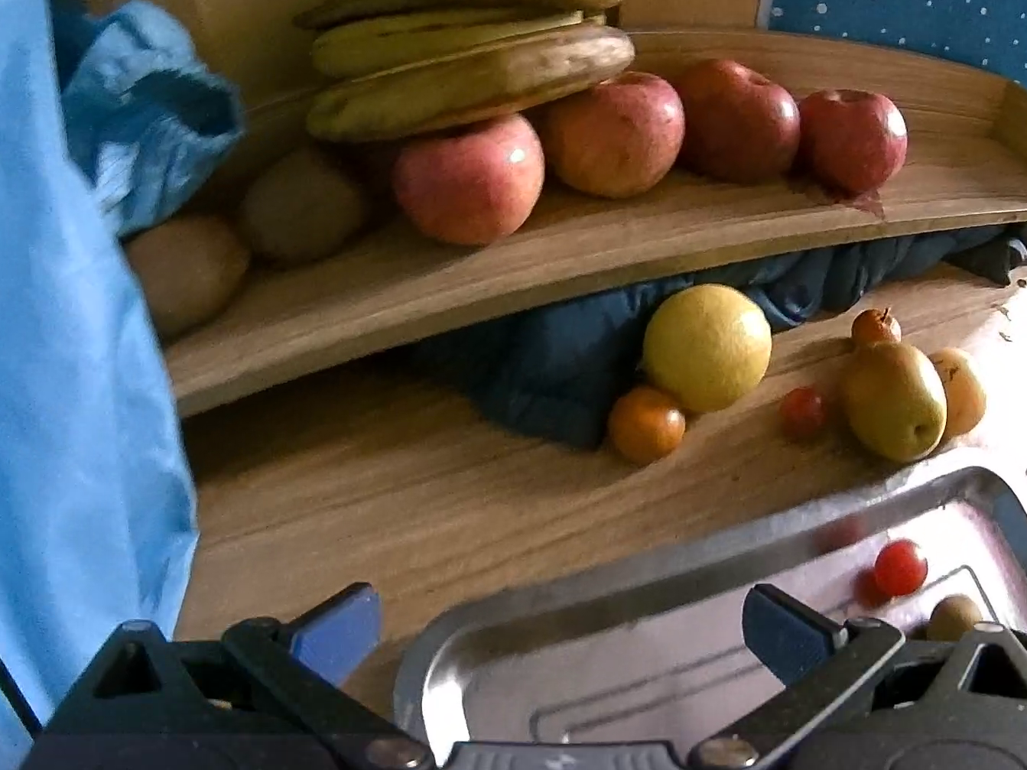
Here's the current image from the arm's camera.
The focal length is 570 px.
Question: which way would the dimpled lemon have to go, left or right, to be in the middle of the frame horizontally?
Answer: Left

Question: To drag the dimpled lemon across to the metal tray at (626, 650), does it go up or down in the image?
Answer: Down

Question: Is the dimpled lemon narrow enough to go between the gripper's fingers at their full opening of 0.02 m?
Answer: No

